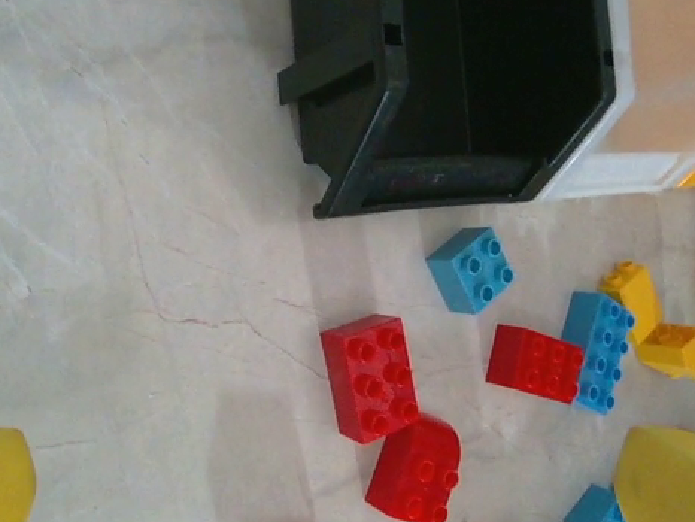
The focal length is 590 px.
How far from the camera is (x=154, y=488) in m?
0.222

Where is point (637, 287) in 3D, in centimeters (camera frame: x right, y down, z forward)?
(17.6, 1.6, 36.3)

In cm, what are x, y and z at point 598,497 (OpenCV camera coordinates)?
(14.7, 13.9, 35.5)

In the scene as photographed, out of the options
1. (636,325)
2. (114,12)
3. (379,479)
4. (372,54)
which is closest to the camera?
(372,54)

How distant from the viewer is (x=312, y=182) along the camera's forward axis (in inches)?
10.18

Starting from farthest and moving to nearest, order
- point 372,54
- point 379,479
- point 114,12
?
point 379,479, point 114,12, point 372,54

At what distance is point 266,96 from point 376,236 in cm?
8.2

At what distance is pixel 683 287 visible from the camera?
420 mm

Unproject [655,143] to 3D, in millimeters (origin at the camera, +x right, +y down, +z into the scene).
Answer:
(181, -69, 349)

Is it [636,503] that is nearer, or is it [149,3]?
[636,503]

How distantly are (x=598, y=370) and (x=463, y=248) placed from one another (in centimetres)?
11.6

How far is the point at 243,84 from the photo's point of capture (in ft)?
0.787

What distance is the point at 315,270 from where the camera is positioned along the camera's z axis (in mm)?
260

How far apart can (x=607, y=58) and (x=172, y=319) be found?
0.683 ft

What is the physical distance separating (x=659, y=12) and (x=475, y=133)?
0.142 meters

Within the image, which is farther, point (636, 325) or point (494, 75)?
point (636, 325)

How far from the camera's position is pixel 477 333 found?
12.32 inches

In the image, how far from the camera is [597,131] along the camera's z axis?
263 millimetres

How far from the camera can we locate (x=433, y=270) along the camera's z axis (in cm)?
29.4

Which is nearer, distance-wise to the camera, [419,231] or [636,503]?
[636,503]

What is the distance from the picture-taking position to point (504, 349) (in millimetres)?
309

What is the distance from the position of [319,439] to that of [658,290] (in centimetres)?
26.9

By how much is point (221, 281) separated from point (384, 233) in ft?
0.275
